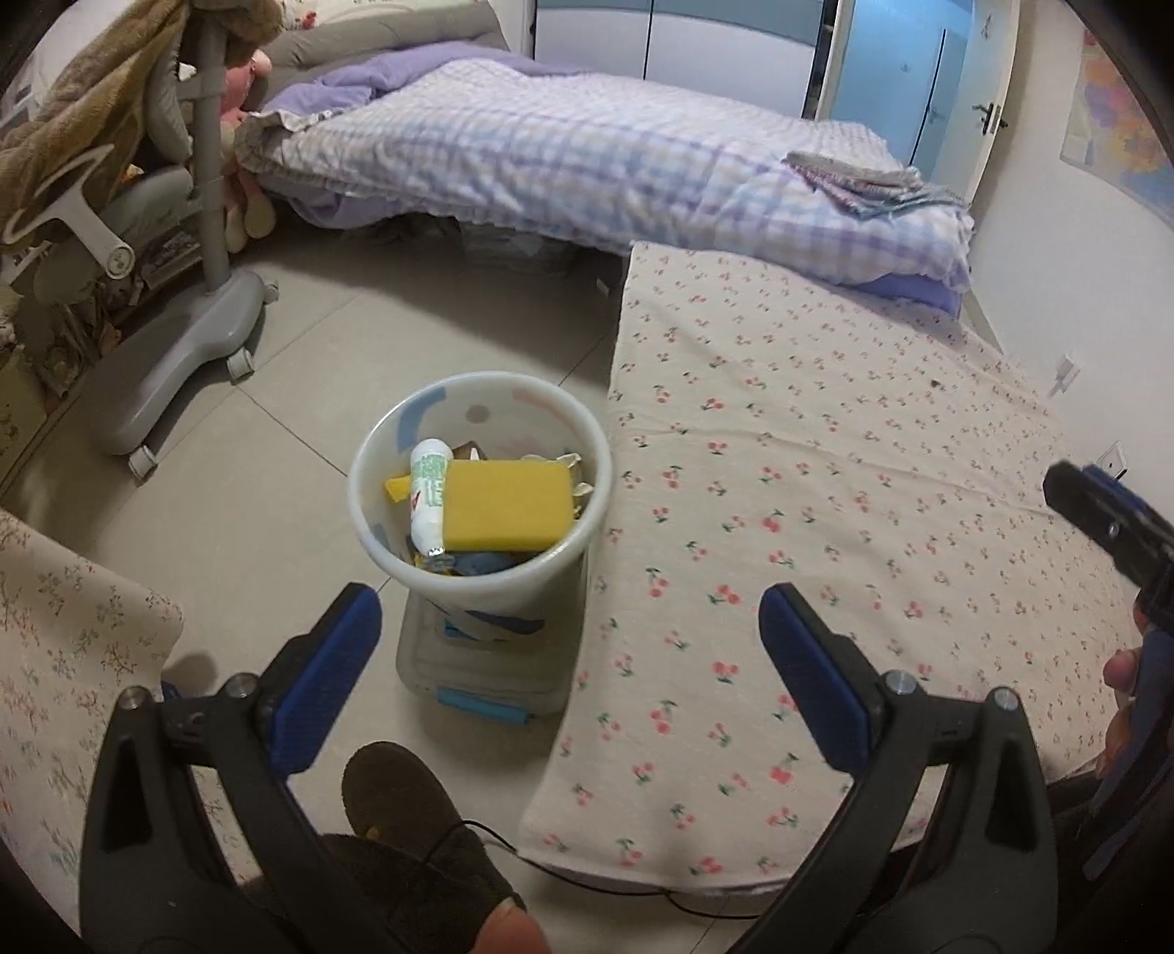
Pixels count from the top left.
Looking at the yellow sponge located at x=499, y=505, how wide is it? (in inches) 3.3 inches
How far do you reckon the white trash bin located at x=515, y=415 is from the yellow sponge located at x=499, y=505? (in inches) 4.5 inches
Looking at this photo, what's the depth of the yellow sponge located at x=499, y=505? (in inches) 11.4 inches
